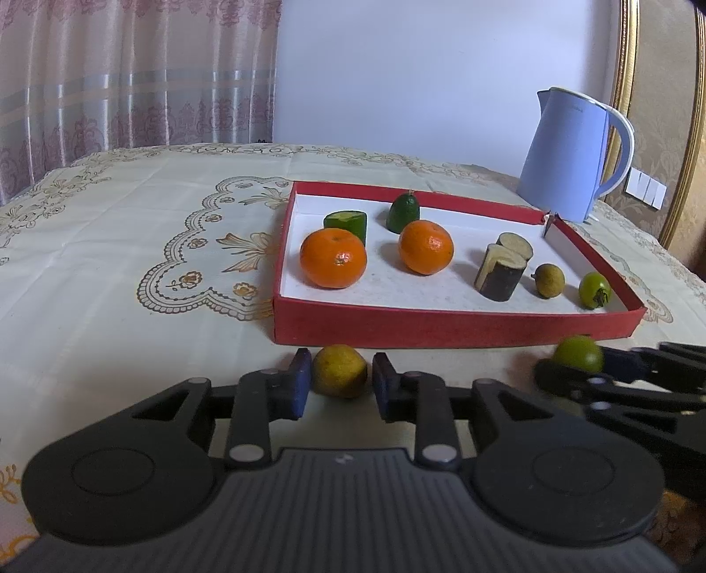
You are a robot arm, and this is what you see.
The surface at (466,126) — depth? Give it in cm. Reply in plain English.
The depth is 99.5 cm.

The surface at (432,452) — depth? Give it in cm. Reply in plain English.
The depth is 6.1 cm.

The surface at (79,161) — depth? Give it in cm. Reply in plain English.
The depth is 47.4 cm.

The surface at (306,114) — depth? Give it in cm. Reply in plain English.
The depth is 115.1 cm.

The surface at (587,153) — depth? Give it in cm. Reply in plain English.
The depth is 41.5 cm.

